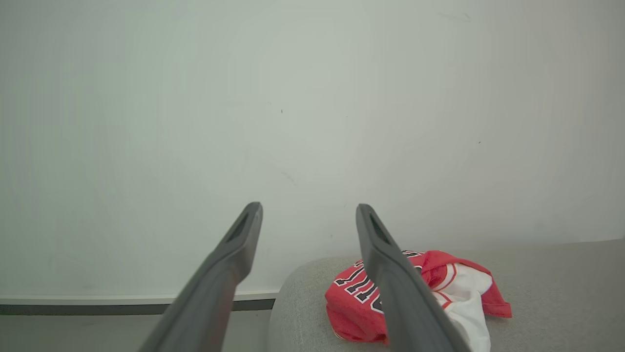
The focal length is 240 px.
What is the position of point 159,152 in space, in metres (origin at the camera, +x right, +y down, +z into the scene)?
(-0.351, -0.098, 0.545)

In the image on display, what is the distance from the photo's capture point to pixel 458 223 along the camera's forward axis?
0.72 metres

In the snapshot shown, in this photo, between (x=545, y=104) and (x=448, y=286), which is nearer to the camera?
(x=448, y=286)

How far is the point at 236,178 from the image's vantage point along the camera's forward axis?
590mm

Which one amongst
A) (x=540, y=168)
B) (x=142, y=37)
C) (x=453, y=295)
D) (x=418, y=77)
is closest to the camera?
(x=453, y=295)

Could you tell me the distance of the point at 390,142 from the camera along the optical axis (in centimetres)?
60.7

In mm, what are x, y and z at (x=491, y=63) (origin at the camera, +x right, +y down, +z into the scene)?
(434, -319, 558)

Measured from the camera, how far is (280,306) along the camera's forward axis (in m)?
0.39

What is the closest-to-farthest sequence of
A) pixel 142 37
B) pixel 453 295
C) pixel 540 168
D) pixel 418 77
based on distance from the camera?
pixel 453 295 < pixel 142 37 < pixel 418 77 < pixel 540 168

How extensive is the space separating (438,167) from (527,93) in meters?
0.29

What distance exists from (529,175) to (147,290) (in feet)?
3.77

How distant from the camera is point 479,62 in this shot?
556 millimetres

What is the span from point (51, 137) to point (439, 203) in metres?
0.97

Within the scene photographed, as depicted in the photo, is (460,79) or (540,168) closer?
(460,79)

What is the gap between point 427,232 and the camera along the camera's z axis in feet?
2.36

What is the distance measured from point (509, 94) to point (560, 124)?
0.21 meters

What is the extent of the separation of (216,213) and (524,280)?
63.8cm

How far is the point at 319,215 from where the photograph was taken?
2.154 ft

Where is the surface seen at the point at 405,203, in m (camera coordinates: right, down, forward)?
(0.263, 0.024, 0.677)

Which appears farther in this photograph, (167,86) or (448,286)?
(167,86)

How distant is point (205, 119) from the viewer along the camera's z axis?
536 millimetres

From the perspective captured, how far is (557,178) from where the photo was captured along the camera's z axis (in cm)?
69.7

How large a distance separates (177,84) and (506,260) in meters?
0.74
